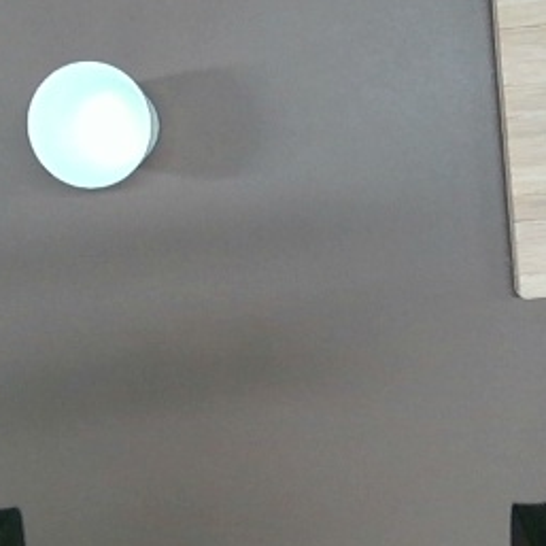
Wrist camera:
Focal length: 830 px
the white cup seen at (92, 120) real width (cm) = 7.7
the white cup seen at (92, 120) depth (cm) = 51.6
